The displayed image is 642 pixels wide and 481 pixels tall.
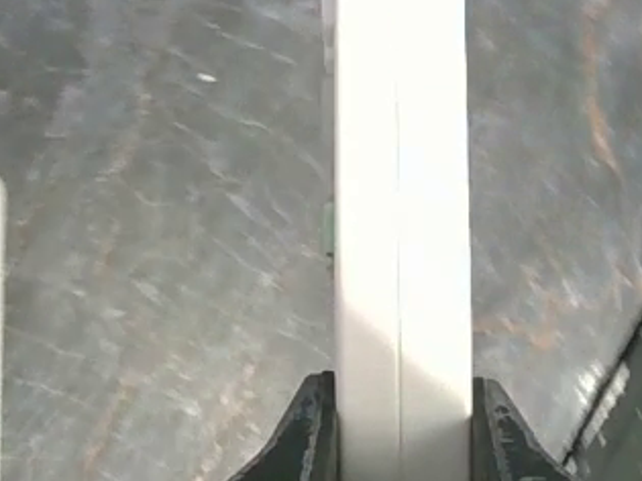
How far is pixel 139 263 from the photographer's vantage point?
31.2 cm

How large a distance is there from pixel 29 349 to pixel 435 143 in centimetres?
20.5

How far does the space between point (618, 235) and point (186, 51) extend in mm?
224

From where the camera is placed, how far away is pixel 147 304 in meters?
0.31

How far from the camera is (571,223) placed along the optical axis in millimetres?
407

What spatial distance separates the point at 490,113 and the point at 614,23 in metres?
0.10

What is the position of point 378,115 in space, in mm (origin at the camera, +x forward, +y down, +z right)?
(126, -18, 8)

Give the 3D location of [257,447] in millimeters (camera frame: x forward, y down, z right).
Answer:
(322, 75, -22)

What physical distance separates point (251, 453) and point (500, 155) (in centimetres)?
17.2

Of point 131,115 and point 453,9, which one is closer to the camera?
point 453,9

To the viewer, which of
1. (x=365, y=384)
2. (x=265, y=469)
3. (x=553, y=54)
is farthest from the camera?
(x=553, y=54)

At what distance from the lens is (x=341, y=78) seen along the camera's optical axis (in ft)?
0.41

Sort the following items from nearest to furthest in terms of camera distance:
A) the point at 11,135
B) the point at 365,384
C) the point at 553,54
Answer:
1. the point at 365,384
2. the point at 11,135
3. the point at 553,54

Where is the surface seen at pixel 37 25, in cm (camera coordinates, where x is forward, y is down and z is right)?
(30.8, -7.1, -9.3)

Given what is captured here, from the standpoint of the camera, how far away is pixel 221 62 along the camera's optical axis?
33.7 cm

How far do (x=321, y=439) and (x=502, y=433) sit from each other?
23 mm

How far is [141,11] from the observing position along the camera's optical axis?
325mm

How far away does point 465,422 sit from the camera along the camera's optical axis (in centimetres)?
11.9

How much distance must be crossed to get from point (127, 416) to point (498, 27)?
0.24 meters

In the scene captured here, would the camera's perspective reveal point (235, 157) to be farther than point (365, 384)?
Yes

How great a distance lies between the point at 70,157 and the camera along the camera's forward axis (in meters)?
0.31

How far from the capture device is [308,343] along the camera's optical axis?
0.34 m

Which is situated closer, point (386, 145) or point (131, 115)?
point (386, 145)
